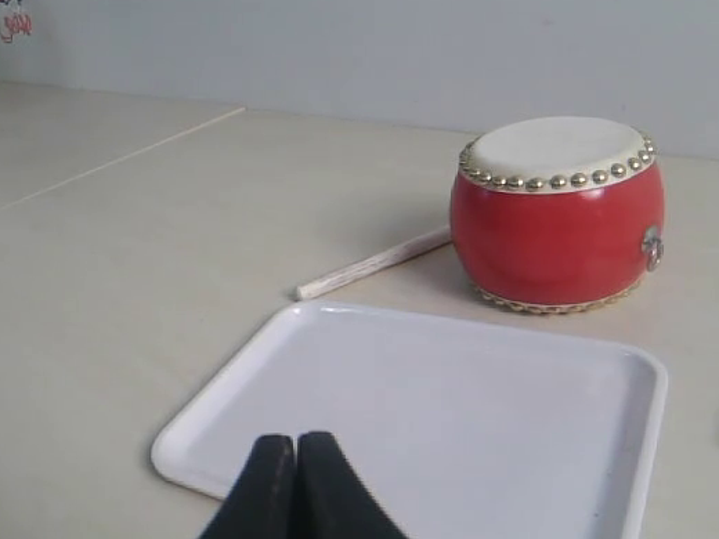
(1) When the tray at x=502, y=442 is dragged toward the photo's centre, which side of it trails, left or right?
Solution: Right
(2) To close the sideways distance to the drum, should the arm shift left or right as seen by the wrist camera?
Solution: Right
